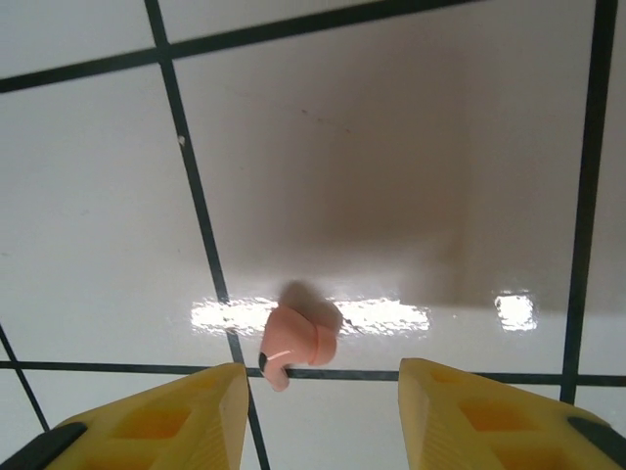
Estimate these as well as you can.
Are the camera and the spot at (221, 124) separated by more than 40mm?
Yes.
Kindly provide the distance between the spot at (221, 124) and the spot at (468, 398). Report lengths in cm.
8.6
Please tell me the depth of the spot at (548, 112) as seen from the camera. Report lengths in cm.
8.6
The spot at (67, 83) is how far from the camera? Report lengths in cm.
10.8
